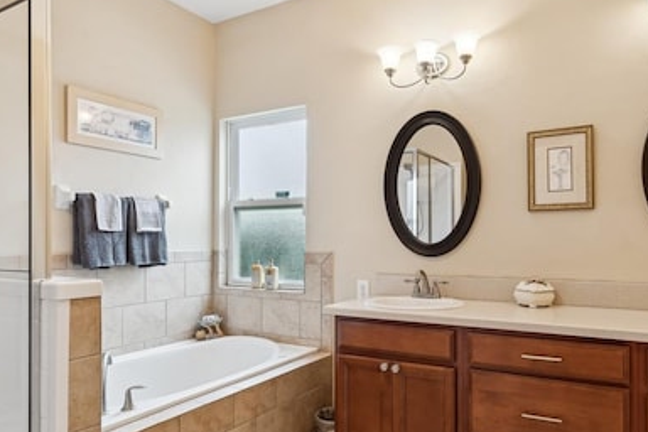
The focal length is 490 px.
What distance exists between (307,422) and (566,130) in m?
2.04

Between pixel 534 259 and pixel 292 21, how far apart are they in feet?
6.87

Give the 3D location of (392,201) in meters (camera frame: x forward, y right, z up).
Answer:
(2.81, 0.39, 0.08)

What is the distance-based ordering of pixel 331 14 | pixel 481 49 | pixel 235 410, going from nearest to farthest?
pixel 235 410, pixel 481 49, pixel 331 14

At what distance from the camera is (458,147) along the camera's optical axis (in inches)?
104

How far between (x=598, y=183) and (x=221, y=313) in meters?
2.42

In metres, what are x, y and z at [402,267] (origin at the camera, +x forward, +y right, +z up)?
(2.78, 0.45, -0.29)

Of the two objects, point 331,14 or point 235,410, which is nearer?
point 235,410

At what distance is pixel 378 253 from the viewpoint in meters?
2.86

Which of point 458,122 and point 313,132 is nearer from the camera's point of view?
point 458,122

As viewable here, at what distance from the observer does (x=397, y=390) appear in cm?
214

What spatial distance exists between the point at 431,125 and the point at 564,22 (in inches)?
31.0

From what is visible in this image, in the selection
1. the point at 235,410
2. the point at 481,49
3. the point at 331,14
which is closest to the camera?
the point at 235,410

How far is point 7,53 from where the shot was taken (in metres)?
1.77

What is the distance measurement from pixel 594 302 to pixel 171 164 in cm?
255

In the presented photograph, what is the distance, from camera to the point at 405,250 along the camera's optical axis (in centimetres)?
278

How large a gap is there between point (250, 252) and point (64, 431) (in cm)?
199

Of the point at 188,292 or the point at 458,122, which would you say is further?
the point at 188,292

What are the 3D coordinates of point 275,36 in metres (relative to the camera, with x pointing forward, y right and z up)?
(3.31, -0.31, 1.18)

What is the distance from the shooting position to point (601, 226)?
2268 mm

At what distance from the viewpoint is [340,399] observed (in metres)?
2.29

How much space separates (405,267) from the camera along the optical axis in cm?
277

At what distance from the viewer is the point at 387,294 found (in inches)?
110
